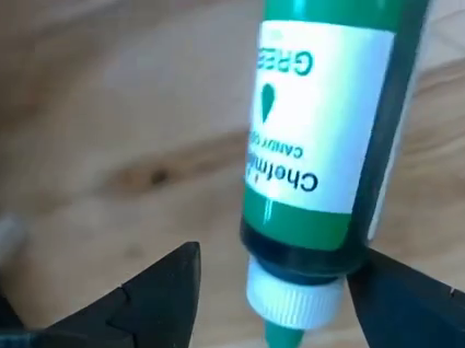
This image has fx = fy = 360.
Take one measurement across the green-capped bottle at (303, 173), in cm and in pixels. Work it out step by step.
True size: about 3.1 cm
Edges: (248, 164), (383, 188)
Apparent size = sqrt((383 - 248)^2 + (188 - 164)^2) = 137 px
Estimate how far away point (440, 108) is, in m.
0.10
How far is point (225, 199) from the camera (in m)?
0.11
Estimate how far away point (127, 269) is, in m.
0.12
